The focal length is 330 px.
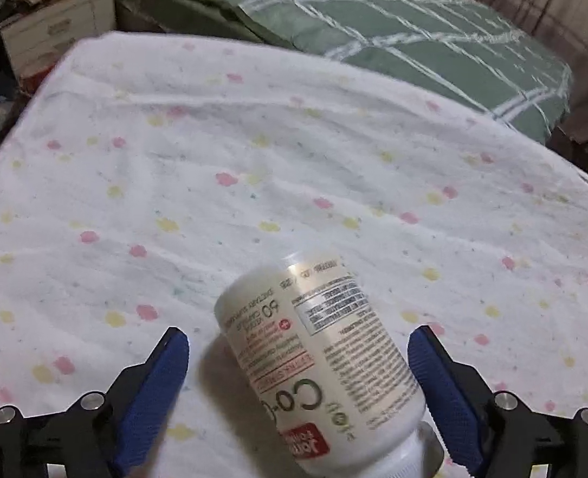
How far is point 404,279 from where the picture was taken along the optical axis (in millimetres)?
146

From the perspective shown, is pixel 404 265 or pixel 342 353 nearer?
pixel 342 353

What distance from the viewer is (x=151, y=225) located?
5.51 inches

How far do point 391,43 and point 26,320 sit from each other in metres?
0.861

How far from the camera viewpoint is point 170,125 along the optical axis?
0.168 meters

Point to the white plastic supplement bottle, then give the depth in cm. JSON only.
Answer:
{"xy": [330, 390], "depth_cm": 7.6}

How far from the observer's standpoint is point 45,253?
4.89 inches

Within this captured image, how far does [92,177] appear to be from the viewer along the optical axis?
0.148 meters

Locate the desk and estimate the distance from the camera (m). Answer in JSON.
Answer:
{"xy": [189, 173], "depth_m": 0.156}

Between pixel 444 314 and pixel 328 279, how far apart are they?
80 mm

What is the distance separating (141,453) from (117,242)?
9.4 cm

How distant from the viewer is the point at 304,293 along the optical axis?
0.288ft

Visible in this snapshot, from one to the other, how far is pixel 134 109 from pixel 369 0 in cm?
110.6

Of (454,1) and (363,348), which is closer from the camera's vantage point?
(363,348)

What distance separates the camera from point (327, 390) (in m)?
0.076

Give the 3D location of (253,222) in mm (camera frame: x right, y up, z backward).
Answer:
(-18, 7, -149)

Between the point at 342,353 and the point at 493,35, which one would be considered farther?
the point at 493,35

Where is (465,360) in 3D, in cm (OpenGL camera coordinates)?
(7.8, -5.4, -12.9)

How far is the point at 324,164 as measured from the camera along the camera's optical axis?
16.9 cm
